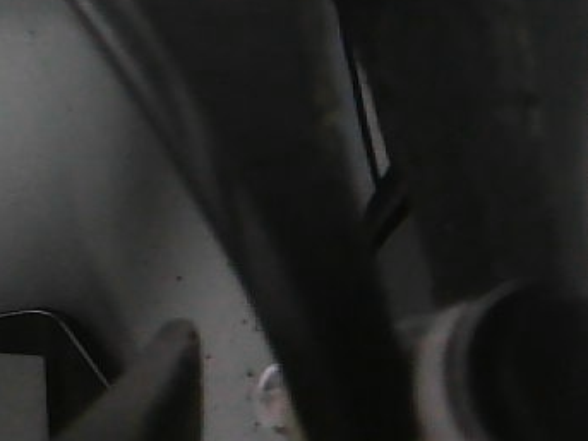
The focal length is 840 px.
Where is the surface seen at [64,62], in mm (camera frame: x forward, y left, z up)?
(1296, 353, 243)

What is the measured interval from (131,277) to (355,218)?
115.3cm

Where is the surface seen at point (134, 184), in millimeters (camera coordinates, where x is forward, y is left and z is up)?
(1225, 230, 53)

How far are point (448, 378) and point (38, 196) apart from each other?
1.241 meters

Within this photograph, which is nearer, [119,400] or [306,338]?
[306,338]

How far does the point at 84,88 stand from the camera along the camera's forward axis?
4.205 ft

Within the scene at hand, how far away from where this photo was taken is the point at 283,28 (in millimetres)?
62

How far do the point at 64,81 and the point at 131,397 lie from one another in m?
1.248

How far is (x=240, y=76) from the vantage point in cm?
6.3

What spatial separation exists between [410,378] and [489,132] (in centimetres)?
2.2

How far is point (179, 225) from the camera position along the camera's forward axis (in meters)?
1.181

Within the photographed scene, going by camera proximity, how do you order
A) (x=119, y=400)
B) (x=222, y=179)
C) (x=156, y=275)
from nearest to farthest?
1. (x=222, y=179)
2. (x=119, y=400)
3. (x=156, y=275)

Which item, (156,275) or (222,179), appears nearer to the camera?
(222,179)

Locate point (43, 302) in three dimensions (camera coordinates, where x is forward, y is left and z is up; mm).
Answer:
(1197, 345, -112)

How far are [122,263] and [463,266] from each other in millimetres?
1157

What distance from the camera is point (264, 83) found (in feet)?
0.207

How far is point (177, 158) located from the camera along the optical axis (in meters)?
0.071

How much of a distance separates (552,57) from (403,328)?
0.088 ft

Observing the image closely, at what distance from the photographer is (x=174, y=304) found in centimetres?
115.9

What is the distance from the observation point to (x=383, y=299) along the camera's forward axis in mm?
70

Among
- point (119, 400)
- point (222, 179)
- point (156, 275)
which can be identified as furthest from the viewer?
point (156, 275)

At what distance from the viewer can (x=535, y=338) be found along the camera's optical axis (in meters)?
0.061

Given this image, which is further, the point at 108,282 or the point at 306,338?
the point at 108,282
